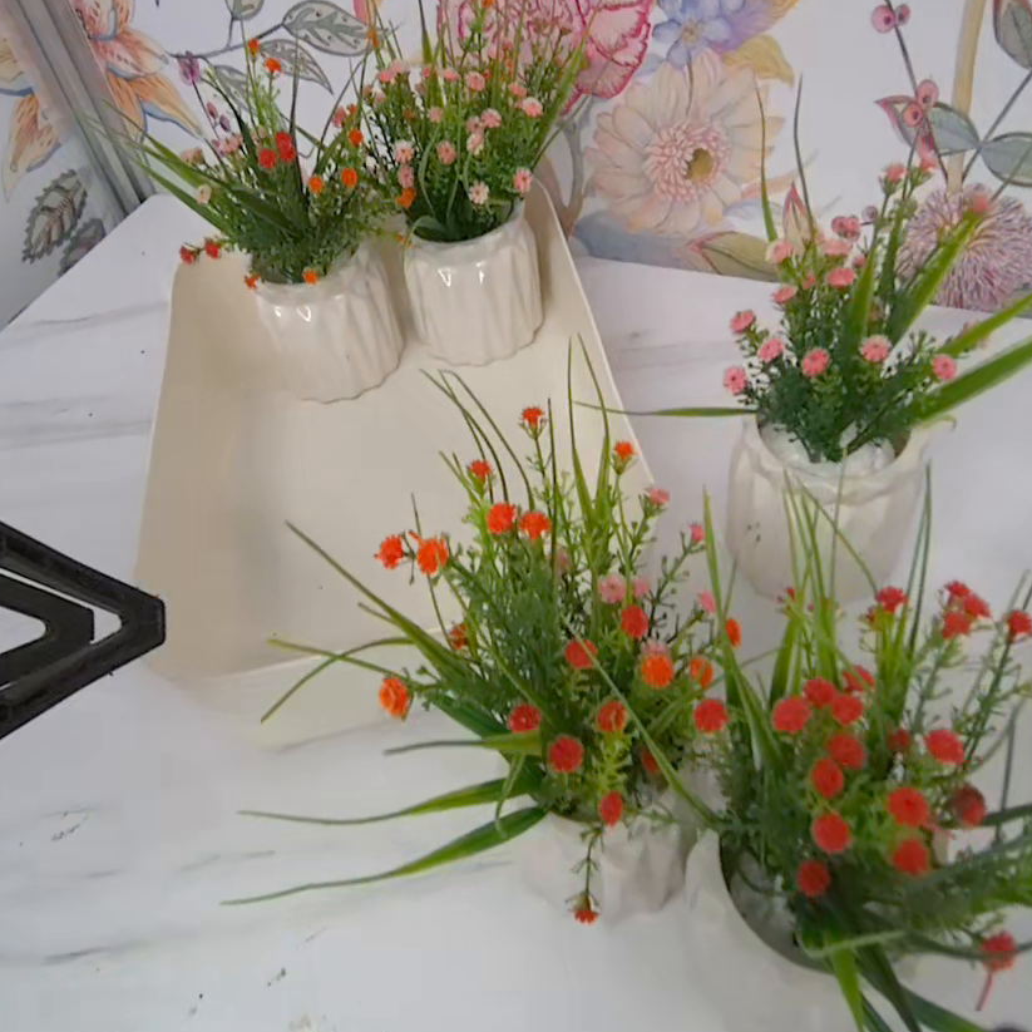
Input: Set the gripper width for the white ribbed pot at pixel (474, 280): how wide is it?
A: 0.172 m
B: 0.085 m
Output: B
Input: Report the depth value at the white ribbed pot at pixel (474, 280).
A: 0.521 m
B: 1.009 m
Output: A
